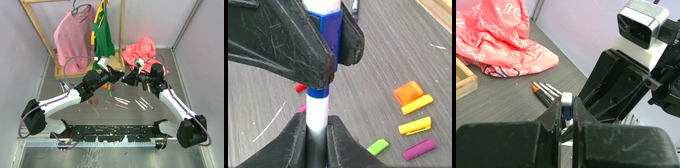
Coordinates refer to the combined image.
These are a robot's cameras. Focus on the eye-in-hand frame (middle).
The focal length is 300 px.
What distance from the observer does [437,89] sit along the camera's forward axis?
414 mm

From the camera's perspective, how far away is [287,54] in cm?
10.5

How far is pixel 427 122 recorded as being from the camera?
1.246ft

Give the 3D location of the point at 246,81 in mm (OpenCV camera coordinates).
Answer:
(-163, -4, 506)

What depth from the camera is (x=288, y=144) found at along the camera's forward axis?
0.099 m

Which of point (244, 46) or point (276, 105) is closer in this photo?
point (244, 46)

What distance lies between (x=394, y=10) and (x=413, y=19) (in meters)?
0.041

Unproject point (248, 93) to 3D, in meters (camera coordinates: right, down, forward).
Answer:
(-0.154, 0.016, 0.490)

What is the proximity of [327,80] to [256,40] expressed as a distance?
33mm

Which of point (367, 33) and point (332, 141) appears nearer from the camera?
point (332, 141)

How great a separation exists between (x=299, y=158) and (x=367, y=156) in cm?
2.1

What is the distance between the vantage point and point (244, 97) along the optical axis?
48.7 cm

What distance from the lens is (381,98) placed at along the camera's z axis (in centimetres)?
42.6

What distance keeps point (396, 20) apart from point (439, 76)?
129mm

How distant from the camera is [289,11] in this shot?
96 millimetres

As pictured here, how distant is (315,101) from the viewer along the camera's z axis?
0.116 metres

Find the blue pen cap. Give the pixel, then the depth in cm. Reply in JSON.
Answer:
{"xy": [328, 28], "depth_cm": 10.1}

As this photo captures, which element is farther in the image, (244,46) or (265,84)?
(265,84)
